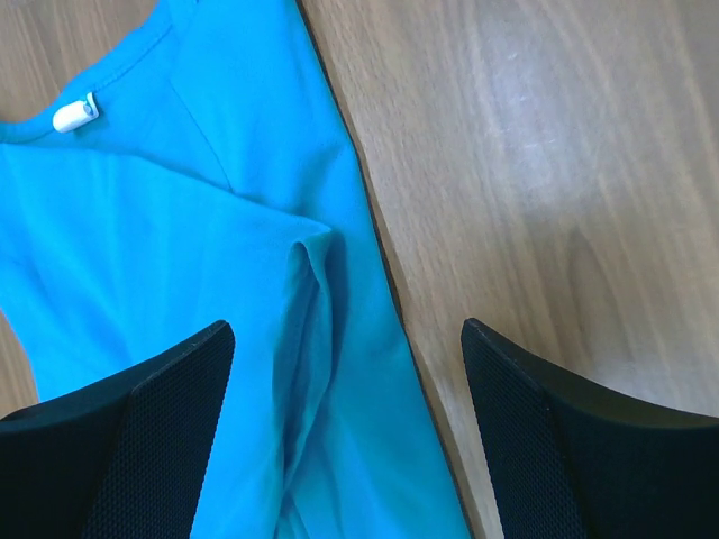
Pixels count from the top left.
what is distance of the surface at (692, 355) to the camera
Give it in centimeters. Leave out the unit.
13.6
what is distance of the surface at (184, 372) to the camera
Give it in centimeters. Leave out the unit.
11.1
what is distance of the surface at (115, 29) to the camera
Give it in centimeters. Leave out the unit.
21.8
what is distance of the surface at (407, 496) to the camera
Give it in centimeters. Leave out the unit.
17.3
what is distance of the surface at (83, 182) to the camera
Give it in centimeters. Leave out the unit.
21.9
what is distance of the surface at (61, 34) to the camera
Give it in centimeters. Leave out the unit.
23.3
